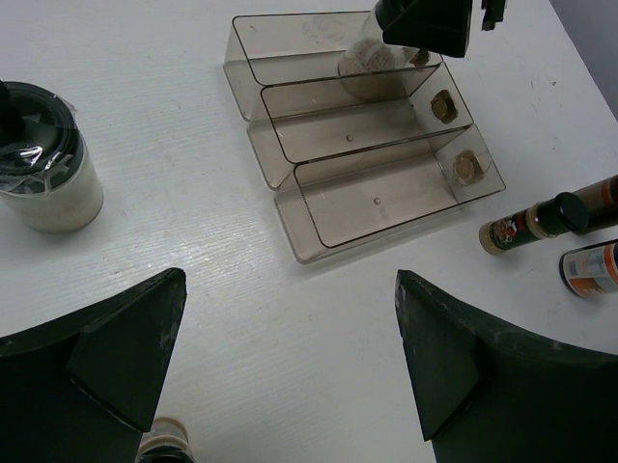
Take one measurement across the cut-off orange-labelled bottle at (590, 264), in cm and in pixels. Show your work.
Actual span ≈ 5.9 cm
Edges: (586, 247), (597, 294)
Span in pixels = √((597 - 586)² + (294 - 247)²) = 48 px
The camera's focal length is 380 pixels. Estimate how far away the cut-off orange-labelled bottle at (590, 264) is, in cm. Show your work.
Distance = focal length × actual span / span in pixels = 380 × 5.9 / 48 = 46.7 cm
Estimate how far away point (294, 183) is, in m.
0.369
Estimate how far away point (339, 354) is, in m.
0.354
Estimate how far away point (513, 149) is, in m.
0.524
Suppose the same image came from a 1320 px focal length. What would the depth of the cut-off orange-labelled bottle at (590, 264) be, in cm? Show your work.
Distance = focal length × actual span / span in pixels = 1320 × 5.9 / 48 = 162.3 cm
